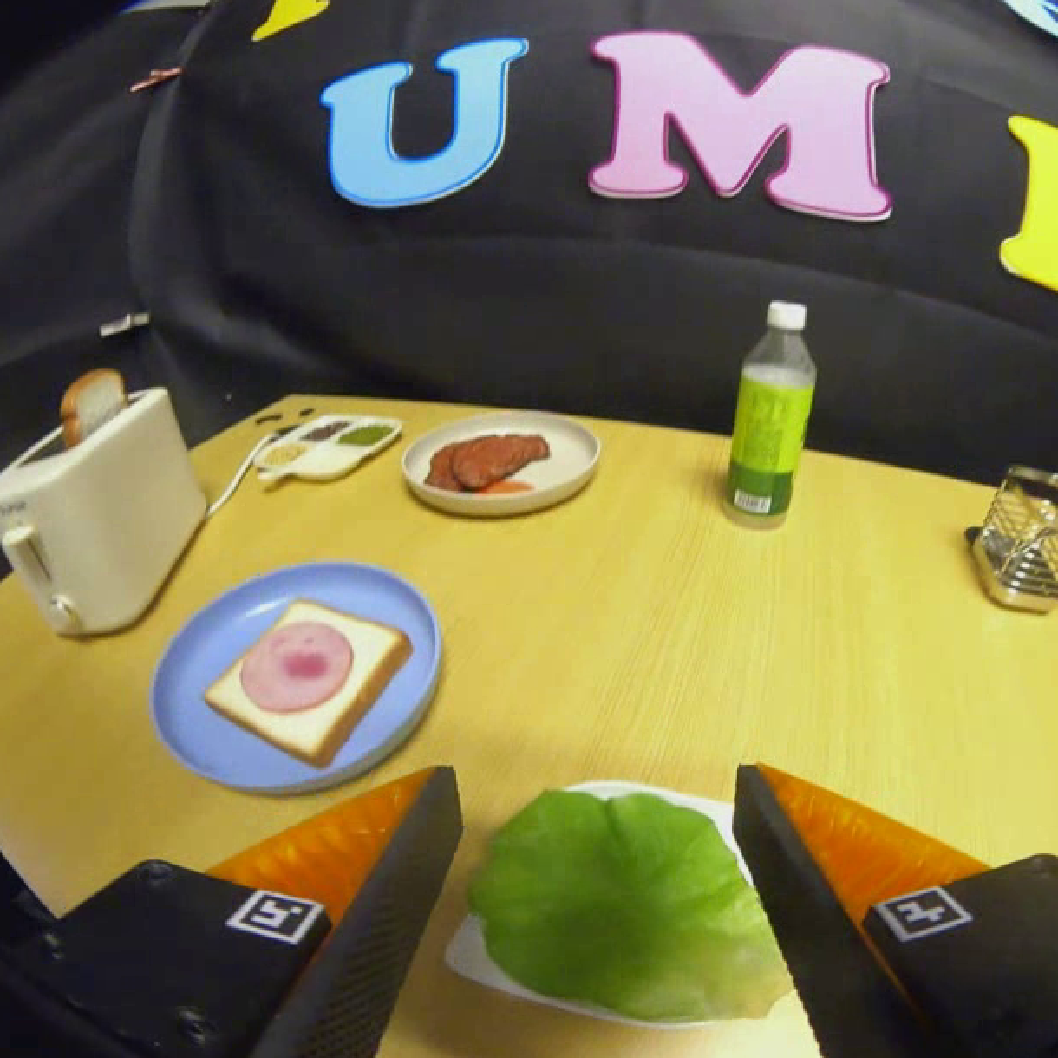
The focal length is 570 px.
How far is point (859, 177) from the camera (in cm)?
45.8
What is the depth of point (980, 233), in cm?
45.8
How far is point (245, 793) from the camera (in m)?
0.26
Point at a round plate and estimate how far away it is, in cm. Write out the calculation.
Position in the image: (528, 424)
Edge pixels: (405, 473), (598, 454)
Apparent size = sqrt((598 - 405)**2 + (473 - 454)**2) = 194 px
Actual size ~ 20.1 cm
Depth = focal length * actual size / apparent size = 570 * 20.1 / 194 = 59.1 cm
